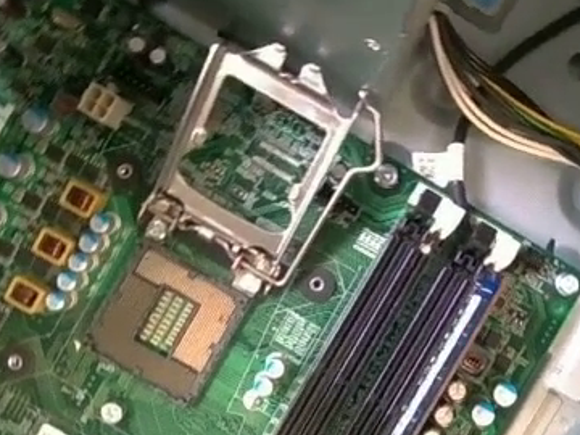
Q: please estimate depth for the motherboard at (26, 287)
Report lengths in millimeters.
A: The depth is 214 millimeters.
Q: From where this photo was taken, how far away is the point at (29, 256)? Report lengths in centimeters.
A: It's 22.1 centimeters away.
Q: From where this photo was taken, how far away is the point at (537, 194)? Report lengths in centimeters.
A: Estimated at 22.1 centimeters.
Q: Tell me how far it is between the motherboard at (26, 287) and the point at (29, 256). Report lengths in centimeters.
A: That's roughly 1.2 centimeters.
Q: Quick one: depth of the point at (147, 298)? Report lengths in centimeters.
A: Roughly 21.6 centimeters from the viewpoint.
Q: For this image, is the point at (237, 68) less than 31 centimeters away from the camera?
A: Yep.
